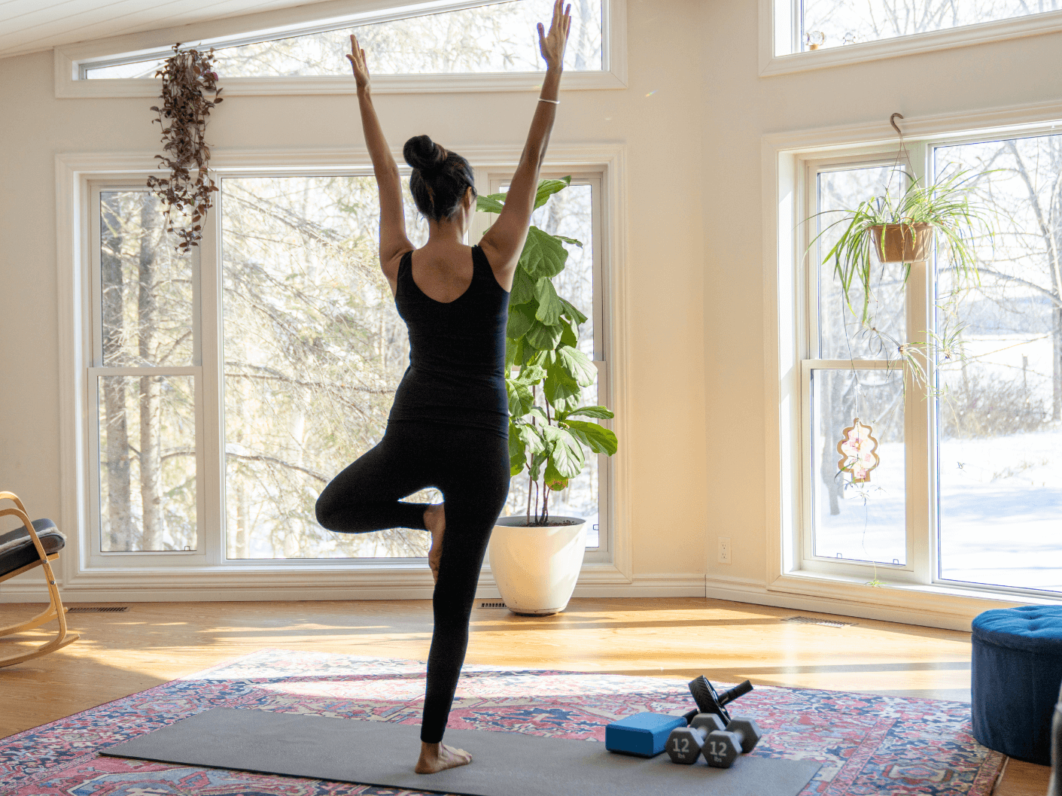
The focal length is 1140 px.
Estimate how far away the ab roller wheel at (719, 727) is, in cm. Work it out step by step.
Opposite edges: (669, 735), (760, 735)
True size ≈ 22.9 cm
Apparent size = 760 − 669 = 91 px
Distance = focal length × true size / apparent size = 1140 × 22.9 / 91 = 286.9 cm
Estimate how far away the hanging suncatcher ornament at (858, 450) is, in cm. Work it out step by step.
Opposite edges: (857, 417), (860, 482)
True size ≈ 27.7 cm
Apparent size = √((860 − 857)² + (482 − 417)²) = 65 px
Distance = focal length × true size / apparent size = 1140 × 27.7 / 65 = 485.8 cm
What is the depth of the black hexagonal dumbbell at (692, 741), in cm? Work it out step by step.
Opposite edges: (707, 713), (674, 762)
True size ≈ 14.6 cm
Apparent size = √((707 − 674)² + (762 − 713)²) = 59 px
Distance = focal length × true size / apparent size = 1140 × 14.6 / 59 = 282.1 cm
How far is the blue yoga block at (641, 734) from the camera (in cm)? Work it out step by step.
Opposite edges: (606, 748), (686, 722)
True size ≈ 21.4 cm
Apparent size = √((686 − 606)² + (748 − 722)²) = 84 px
Distance = focal length × true size / apparent size = 1140 × 21.4 / 84 = 290.4 cm
